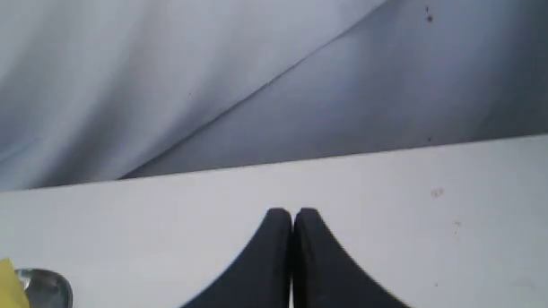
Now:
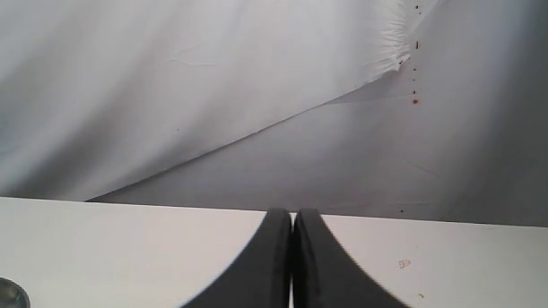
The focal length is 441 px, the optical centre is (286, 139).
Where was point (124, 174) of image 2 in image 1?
[146, 147]
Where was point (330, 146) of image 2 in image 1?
[346, 83]
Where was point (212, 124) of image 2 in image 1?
[221, 83]
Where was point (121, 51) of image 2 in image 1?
[113, 23]
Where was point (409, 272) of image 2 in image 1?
[444, 201]
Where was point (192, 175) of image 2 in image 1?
[212, 136]
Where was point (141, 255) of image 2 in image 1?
[172, 225]
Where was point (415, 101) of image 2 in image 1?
[429, 18]
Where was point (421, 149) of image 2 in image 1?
[444, 69]
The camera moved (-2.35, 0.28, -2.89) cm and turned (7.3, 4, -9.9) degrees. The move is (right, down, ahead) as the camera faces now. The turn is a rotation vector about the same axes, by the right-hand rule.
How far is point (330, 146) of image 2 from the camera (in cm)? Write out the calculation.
Match in image 1: (346, 83)
Lens distortion: small
Without the rotation = (346, 83) rotated by (-7.3, -4, 9.9) degrees = (318, 148)
Shift in x = 318 - 330 = -12 px
Pixels from centre = 318 - 286 = 32 px
Depth = (focal length * move right - pixels from centre * move ahead) / shift = (441 * (-2.35) - 32 * (-2.89)) / (-12) = (-1036.35 - (-92.48)) / (-12) = -943.87 / (-12) = 78.7 cm
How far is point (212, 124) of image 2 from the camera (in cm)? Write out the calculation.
Match in image 1: (221, 83)
Lens distortion: small
Without the rotation = (221, 83) rotated by (-7.3, -4, 9.9) degrees = (196, 126)
Shift in x = 196 - 212 = -16 px
Pixels from centre = 196 - 286 = -90 px
Depth = (focal length * move right - pixels from centre * move ahead) / shift = (441 * (-2.35) - (-90) * (-2.89)) / (-16) = (-1036.35 - 260.1) / (-16) = -1296.45 / (-16) = 81.0 cm
